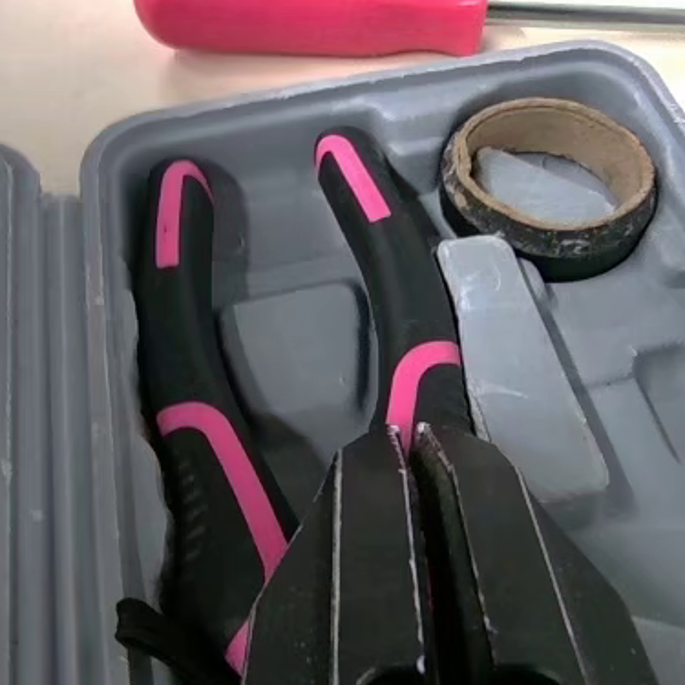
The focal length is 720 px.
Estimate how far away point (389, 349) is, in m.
0.113
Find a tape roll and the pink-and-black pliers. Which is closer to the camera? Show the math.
Tape roll: pixel (550, 183), depth ≈ 13.5 cm
Pink-and-black pliers: pixel (196, 446), depth ≈ 10.6 cm
Comparison: 10.6 < 13.5
Closer: pink-and-black pliers
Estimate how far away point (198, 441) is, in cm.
10.7
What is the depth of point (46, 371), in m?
0.110
